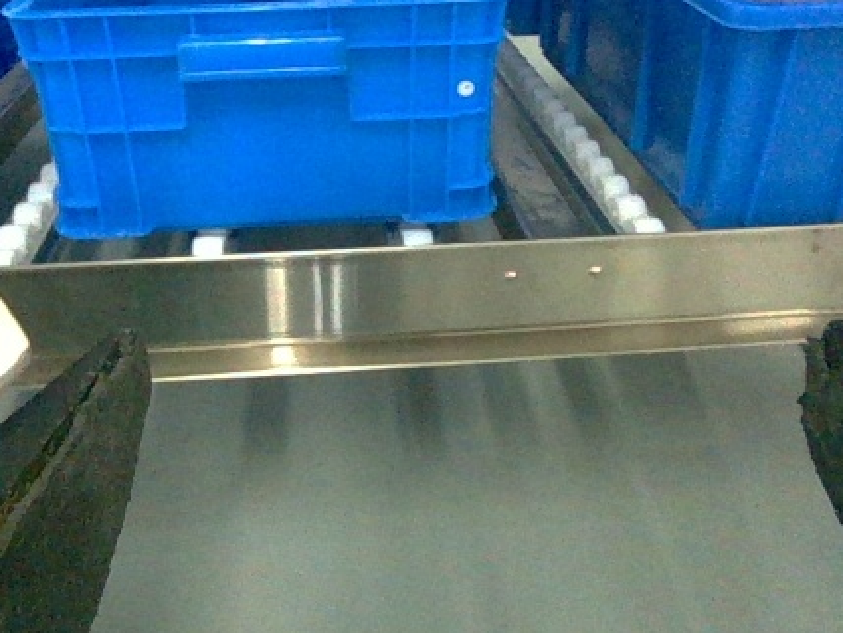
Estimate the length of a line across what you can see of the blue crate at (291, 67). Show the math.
Actual size ~ 31.0 cm
Endpoints: (33, 80), (494, 58)
Size in pixels = sqrt((494 - 33)**2 + (80 - 58)**2) = 462 px
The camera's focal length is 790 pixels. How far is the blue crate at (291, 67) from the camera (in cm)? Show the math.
Distance = focal length * actual size / size in pixels = 790 * 31.0 / 462 = 53.0 cm
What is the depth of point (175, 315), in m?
0.491
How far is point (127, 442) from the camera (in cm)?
9.9
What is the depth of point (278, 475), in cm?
84.7
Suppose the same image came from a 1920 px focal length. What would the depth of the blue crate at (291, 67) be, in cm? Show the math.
Distance = focal length * actual size / size in pixels = 1920 * 31.0 / 462 = 128.8 cm
